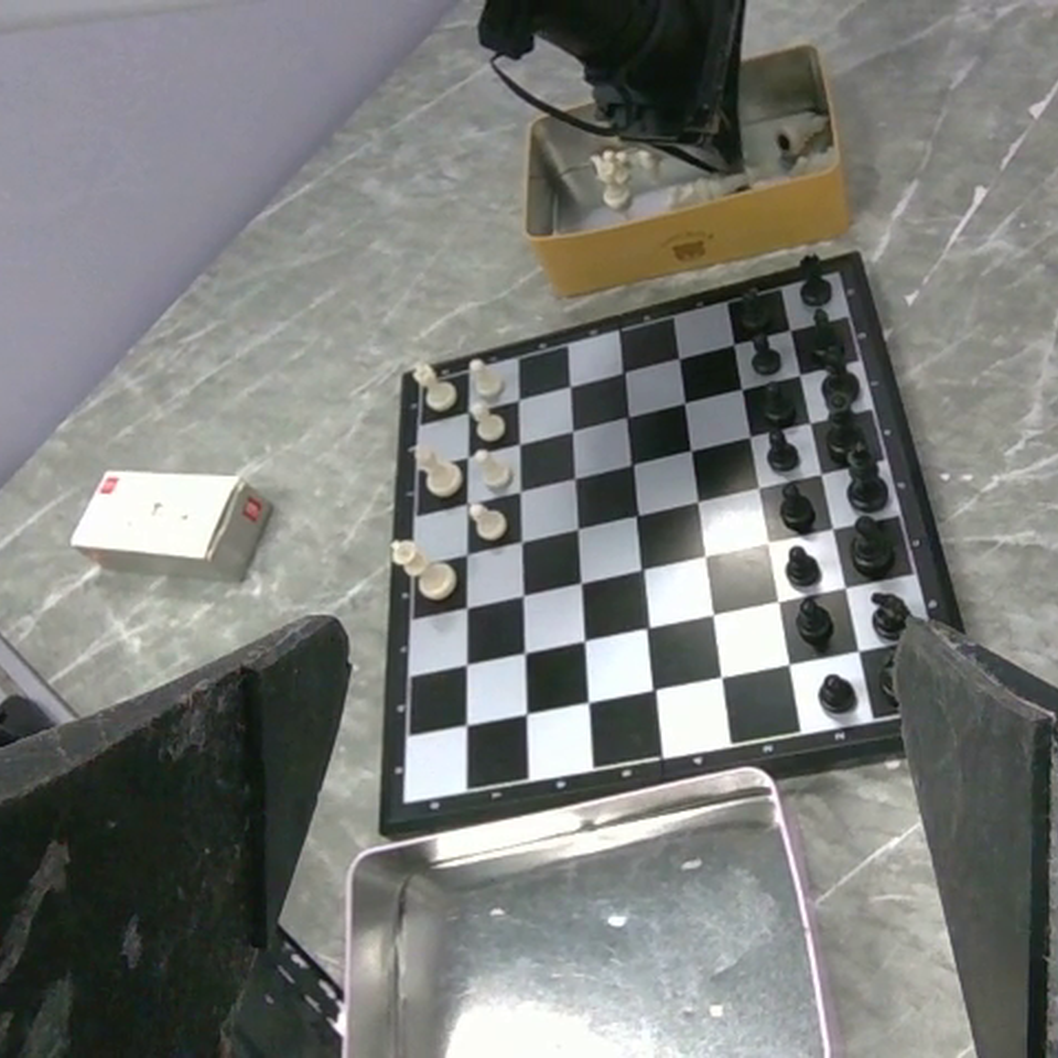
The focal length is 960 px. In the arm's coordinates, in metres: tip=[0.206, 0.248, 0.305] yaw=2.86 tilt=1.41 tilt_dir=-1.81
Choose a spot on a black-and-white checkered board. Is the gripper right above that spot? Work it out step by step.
Black-and-white checkered board: pixel (607, 671)
Going straight down, the gripper lands at: (836, 920)
Error right in the image ~ -0.097 m
Error up in the image ~ 0.113 m
Image right, in the arm's axes = (cos(yaw), sin(yaw)) = (cos(2.86), sin(2.86)) = (-0.961, 0.278)
Image up, in the arm's axes = (-sin(yaw), cos(yaw)) = (-0.278, -0.961)
Move = error right * image right + error up * image up = -0.097 * (-0.961, 0.278) + 0.113 * (-0.278, -0.961) = (0.062, -0.136) m
Goal = tip + move = (0.206, 0.248) + (0.062, -0.136) = (0.268, 0.112) m
Distance to move = sqrt(0.062**2 + (-0.136)**2) = 0.149 m
Lined up (within 0.02 m)? 0.149 >= 0.02, so no
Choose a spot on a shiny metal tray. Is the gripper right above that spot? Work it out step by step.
Shiny metal tray: pixel (587, 931)
Going straight down, the gripper lands at: (836, 920)
Error right in the image ~ -0.108 m
Error up in the image ~ 0.000 m
Image right, in the arm's axes = (cos(yaw), sin(yaw)) = (cos(2.86), sin(2.86)) = (-0.961, 0.278)
Image up, in the arm's axes = (-sin(yaw), cos(yaw)) = (-0.278, -0.961)
Move = error right * image right + error up * image up = -0.108 * (-0.961, 0.278) + 0.000 * (-0.278, -0.961) = (0.104, -0.030) m
Goal = tip + move = (0.206, 0.248) + (0.104, -0.030) = (0.310, 0.218) m
Distance to move = sqrt(0.104**2 + (-0.030)**2) = 0.108 m
Lined up (within 0.02 m)? 0.108 >= 0.02, so no
